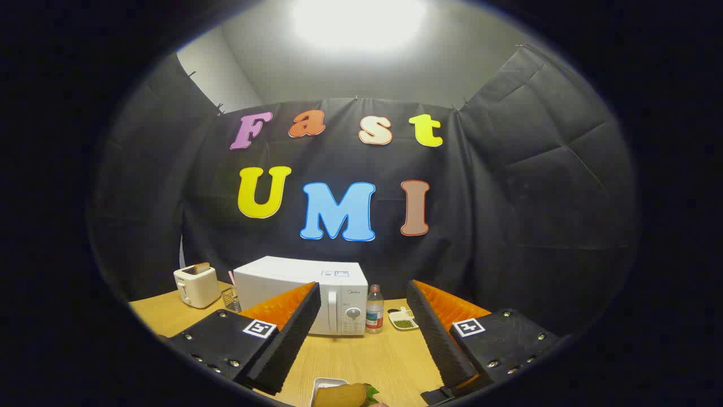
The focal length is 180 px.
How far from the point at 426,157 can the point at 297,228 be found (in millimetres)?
758

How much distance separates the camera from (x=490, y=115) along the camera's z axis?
0.65 metres

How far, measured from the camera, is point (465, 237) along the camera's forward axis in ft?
2.59

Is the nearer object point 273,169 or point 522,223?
point 522,223

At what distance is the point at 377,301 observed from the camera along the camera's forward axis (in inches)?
18.86

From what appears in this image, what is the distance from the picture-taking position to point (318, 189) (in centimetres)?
84.3

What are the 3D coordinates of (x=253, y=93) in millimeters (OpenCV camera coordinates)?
(-1607, -1914, 1719)

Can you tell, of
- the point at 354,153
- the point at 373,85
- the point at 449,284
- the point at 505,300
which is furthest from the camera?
the point at 373,85

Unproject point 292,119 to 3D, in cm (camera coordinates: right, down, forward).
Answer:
(-44.6, -63.2, 92.6)

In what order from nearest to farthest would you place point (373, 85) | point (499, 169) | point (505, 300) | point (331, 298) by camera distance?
point (331, 298), point (505, 300), point (499, 169), point (373, 85)

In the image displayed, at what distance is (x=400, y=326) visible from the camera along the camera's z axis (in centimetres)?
49.2

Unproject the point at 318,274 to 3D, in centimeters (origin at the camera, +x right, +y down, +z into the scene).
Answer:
(-13.9, 20.9, 49.0)

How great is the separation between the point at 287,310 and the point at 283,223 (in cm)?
78.8

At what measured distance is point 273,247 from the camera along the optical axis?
2.563 feet

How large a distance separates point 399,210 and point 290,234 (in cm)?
52.2

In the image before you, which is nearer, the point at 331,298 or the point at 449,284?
the point at 331,298

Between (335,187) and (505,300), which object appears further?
(335,187)

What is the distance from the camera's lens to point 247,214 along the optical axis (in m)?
0.79

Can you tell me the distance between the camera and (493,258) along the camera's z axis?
623 mm

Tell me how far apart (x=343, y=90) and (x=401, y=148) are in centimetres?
168.7

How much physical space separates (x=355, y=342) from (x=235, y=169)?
1083 millimetres

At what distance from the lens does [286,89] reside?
182.1cm

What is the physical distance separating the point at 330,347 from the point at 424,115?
134.9 centimetres
